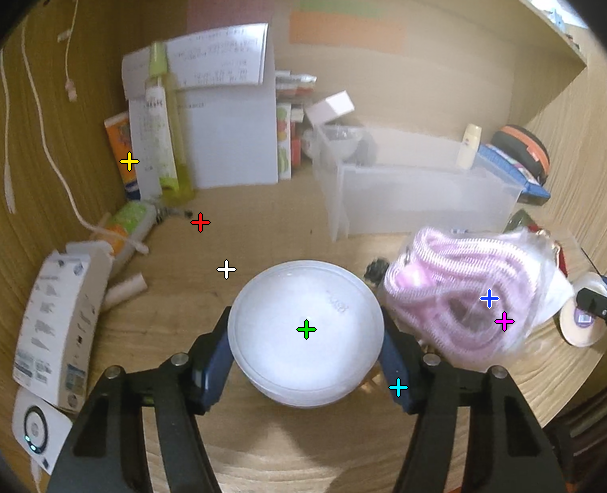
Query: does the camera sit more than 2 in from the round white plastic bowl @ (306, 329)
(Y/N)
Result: Y
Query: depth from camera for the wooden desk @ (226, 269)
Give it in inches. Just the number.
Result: 8.2
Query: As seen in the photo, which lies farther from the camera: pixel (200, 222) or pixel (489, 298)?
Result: pixel (200, 222)
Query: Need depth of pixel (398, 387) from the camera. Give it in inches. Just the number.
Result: 2.8
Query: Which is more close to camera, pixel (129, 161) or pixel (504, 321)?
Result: pixel (504, 321)
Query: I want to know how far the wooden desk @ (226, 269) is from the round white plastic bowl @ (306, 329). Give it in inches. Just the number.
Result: 5.3
